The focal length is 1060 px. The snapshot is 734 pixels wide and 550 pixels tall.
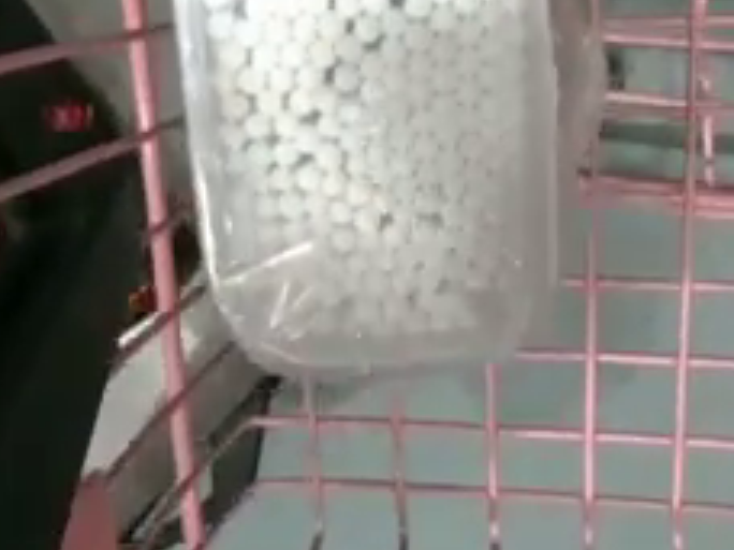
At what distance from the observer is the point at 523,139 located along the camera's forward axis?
0.188m

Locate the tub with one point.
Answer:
[368, 88]

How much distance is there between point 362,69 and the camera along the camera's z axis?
0.189 m

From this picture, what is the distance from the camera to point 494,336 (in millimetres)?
195

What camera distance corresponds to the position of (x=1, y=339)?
0.341 feet
